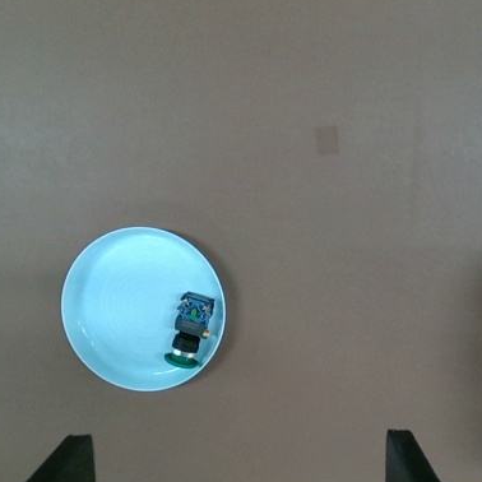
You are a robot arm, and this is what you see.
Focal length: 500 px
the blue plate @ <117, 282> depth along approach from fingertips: 395 millimetres
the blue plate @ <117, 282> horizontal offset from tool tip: 167 millimetres left
